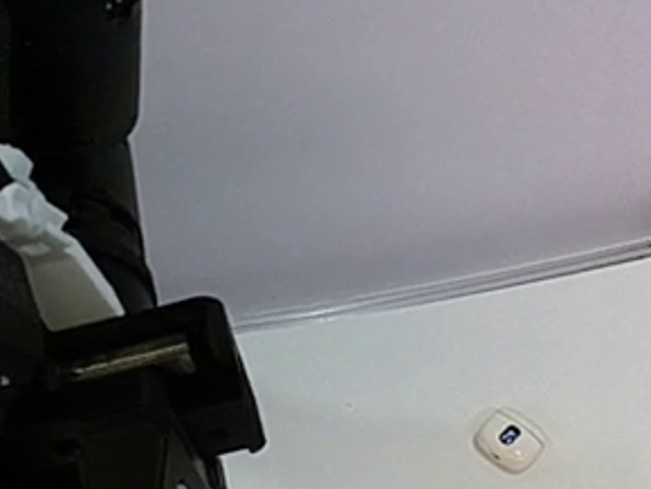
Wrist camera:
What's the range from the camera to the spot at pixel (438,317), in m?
0.725 meters
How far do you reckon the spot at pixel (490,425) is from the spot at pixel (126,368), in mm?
488 millimeters
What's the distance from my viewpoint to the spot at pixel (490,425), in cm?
60.9 centimeters
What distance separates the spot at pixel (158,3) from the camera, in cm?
55.8 centimeters
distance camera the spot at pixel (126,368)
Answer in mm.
172 millimeters
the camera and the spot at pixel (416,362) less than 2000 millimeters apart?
yes
